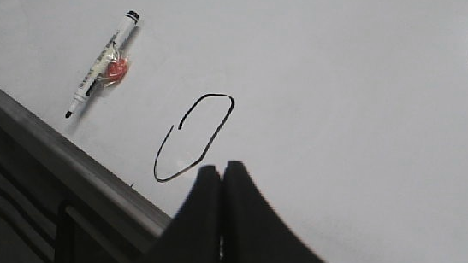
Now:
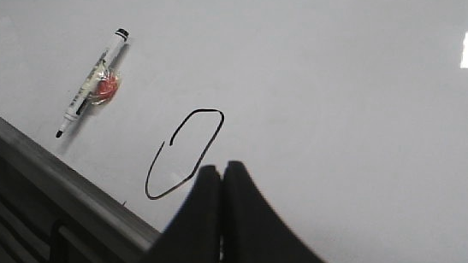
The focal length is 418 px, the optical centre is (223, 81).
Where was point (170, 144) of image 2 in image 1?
[179, 128]
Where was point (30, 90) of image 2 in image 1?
[39, 70]
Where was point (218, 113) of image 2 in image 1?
[228, 99]
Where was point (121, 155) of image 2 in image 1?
[129, 138]
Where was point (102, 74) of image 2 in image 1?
[112, 56]
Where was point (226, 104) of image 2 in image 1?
[235, 90]
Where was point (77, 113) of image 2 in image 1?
[86, 94]
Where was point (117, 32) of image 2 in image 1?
[128, 14]
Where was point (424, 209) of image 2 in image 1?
[436, 201]
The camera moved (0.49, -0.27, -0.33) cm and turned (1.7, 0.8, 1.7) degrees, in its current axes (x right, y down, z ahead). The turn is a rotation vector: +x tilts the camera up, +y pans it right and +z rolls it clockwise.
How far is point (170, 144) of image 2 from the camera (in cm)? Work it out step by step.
Same point in image 1: (179, 128)
Lens distortion: small
Without the rotation = (179, 128) rotated by (-1.7, -0.8, -1.7) degrees = (175, 142)
Shift in x = 175 − 170 = 5 px, too small to triangulate
Estimated depth ≈ 39.8 cm
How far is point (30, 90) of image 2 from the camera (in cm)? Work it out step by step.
Same point in image 1: (39, 70)
Lens distortion: small
Without the rotation = (39, 70) rotated by (-1.7, -0.8, -1.7) degrees = (32, 88)
Shift in x = 32 − 30 = 2 px, too small to triangulate
Estimated depth ≈ 54.2 cm
